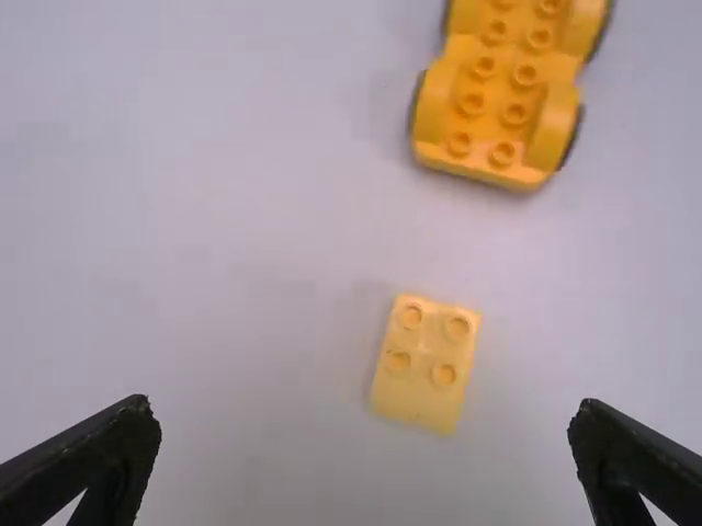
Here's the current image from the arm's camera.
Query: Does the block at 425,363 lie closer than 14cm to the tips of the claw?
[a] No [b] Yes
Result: [b]
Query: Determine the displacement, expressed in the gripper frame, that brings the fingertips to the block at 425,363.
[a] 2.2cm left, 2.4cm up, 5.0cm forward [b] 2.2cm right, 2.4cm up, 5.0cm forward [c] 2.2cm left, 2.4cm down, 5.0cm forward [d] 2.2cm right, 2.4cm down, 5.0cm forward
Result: [d]
